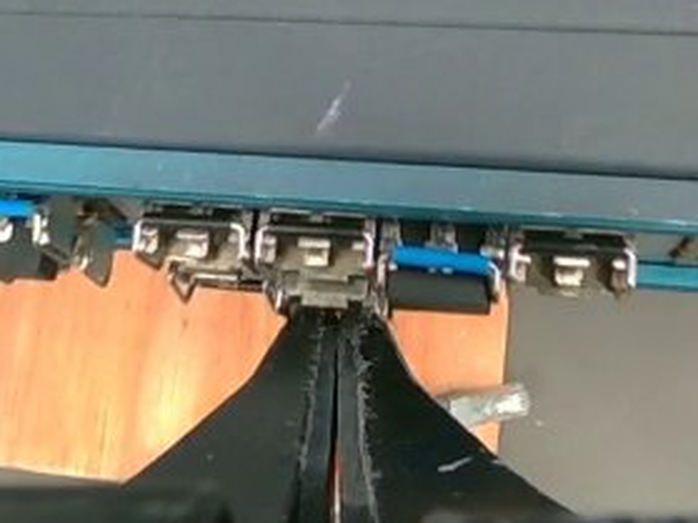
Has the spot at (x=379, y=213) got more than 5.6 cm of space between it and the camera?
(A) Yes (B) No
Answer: (A)
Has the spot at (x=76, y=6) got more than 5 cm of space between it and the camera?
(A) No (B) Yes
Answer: (B)
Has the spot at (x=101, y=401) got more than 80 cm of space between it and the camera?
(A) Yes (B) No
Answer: (B)
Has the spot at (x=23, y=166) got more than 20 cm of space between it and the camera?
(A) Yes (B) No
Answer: (B)
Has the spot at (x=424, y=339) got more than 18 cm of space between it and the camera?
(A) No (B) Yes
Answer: (B)
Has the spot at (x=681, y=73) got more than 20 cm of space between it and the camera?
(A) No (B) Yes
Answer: (A)
